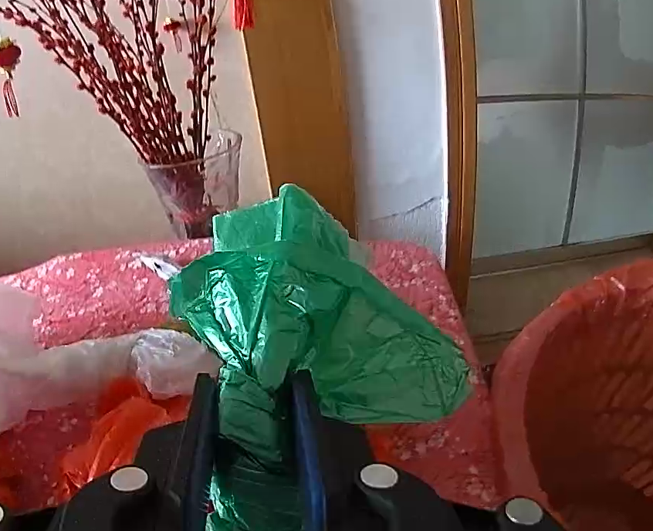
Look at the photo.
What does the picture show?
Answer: A gripper holds a green plastic bag over a table with a red patterned cloth, with a vase of red-berried branches behind and a red basket to the right.
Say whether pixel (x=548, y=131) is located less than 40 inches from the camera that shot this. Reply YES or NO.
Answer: NO
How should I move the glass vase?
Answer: Grip the glass body firmly and keep it upright, since it is breakable and the tall branches could make it tip.
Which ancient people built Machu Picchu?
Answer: The Inca
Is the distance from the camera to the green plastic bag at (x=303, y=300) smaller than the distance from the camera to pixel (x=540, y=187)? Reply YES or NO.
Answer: YES
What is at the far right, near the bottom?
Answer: It is a red woven-look plastic basket.
